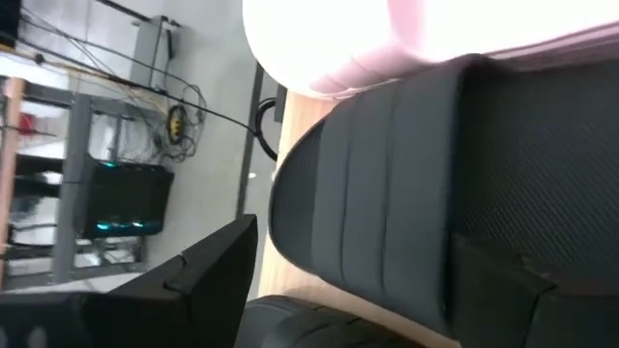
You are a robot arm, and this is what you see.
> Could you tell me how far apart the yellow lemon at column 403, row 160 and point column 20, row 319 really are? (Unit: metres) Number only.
No yellow lemon in view.
